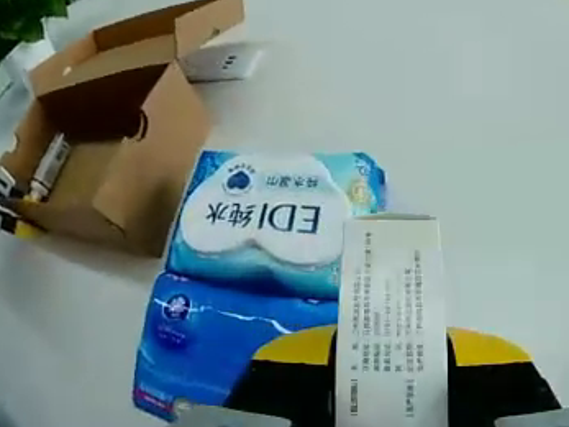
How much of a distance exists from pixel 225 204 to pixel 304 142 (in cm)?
12.7

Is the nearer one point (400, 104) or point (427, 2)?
point (400, 104)

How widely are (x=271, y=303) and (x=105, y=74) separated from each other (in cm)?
31.6

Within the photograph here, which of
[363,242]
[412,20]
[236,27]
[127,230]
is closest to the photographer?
[363,242]

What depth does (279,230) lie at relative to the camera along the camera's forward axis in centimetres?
21.9

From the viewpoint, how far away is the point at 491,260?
229 mm

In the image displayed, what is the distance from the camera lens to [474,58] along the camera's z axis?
1.079ft

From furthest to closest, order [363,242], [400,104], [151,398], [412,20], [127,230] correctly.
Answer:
[412,20], [400,104], [127,230], [151,398], [363,242]

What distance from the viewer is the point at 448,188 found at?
0.267 metres

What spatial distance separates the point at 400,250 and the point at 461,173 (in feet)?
0.694

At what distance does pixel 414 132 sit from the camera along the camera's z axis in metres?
0.303

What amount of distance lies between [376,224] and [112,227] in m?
0.251

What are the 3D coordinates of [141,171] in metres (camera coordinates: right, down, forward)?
(-0.128, -0.033, 0.288)

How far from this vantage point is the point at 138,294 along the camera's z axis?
0.986ft

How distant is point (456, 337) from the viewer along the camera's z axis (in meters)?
0.089

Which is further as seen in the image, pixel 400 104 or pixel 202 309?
pixel 400 104

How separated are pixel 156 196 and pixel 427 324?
0.278 metres

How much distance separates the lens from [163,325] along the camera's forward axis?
216 mm

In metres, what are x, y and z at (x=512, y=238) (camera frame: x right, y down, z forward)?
(0.177, 0.024, 0.230)

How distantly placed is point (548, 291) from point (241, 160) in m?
0.255

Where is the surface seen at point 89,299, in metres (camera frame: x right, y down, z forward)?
(-0.209, 0.092, 0.315)

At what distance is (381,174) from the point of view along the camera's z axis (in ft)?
0.830
